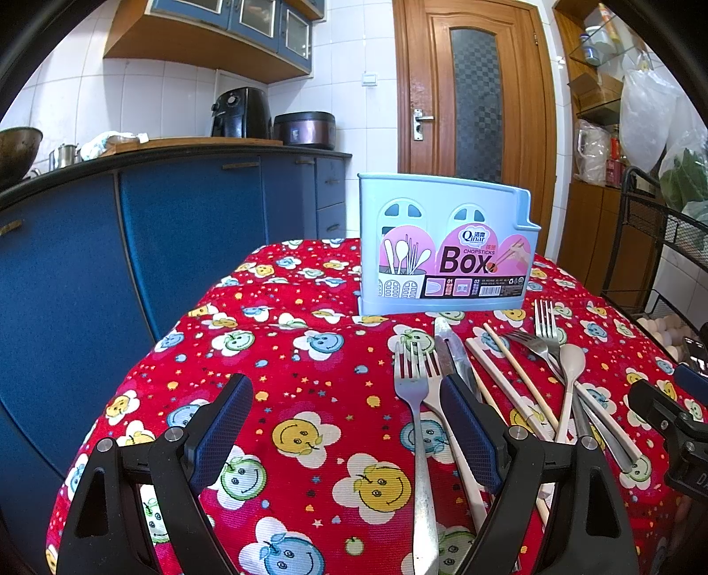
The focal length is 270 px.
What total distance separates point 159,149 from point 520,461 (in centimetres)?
61.1

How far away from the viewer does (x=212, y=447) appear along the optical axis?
69 millimetres

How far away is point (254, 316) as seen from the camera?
0.901ft

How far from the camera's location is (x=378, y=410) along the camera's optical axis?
16.3 cm

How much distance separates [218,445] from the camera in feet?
0.241

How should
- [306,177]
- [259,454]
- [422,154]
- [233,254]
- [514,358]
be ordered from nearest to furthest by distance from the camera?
[259,454] → [514,358] → [233,254] → [306,177] → [422,154]

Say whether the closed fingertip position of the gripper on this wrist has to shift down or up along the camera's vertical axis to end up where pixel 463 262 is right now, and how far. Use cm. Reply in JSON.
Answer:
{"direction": "up", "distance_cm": 7.2}

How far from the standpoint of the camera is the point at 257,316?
27.4cm

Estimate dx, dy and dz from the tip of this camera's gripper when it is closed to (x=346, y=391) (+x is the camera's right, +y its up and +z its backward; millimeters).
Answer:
(-1, -24, -47)

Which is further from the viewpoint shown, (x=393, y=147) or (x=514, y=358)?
(x=393, y=147)

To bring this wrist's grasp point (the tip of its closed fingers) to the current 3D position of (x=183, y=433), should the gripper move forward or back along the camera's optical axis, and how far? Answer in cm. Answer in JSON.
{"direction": "back", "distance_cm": 6.4}

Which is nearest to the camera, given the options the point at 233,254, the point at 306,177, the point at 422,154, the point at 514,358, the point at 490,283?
the point at 514,358

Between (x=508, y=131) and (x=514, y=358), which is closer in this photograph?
(x=514, y=358)

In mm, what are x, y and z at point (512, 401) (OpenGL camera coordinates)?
(111, -66, -153)

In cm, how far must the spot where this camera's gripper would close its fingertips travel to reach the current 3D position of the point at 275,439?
6.1

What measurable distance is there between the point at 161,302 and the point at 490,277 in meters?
0.588

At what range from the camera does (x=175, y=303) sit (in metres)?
0.521

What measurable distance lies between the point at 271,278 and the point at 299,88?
1.501 meters

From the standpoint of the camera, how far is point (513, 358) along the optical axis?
19.0cm

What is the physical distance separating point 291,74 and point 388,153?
2.476ft

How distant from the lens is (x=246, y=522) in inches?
3.62

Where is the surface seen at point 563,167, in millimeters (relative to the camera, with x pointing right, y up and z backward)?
(1128, 711, -968)

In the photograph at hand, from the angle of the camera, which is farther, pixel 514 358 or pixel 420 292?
pixel 420 292

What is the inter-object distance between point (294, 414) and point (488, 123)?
1.518 meters

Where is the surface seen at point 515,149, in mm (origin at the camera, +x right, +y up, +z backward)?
(859, 791, -1047)

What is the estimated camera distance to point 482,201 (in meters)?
0.209

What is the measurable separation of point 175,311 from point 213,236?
8.14 inches
